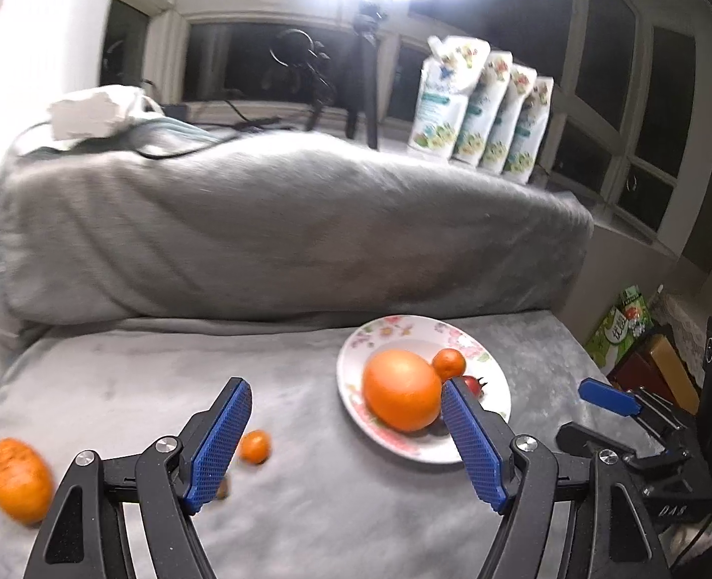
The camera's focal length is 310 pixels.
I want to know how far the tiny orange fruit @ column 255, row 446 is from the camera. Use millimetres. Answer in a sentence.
The tiny orange fruit @ column 255, row 446 is at a depth of 207 millimetres.
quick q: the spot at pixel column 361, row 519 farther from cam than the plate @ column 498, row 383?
no
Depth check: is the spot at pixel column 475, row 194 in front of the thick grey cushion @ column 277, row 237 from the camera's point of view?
no
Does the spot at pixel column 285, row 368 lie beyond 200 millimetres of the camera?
yes
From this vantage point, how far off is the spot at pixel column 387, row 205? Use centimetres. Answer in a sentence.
The spot at pixel column 387, row 205 sits 28.1 centimetres from the camera.
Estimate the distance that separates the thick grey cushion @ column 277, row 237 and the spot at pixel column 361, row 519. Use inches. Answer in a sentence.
The vector from the thick grey cushion @ column 277, row 237 to the spot at pixel column 361, row 519 has a length of 9.7 inches.
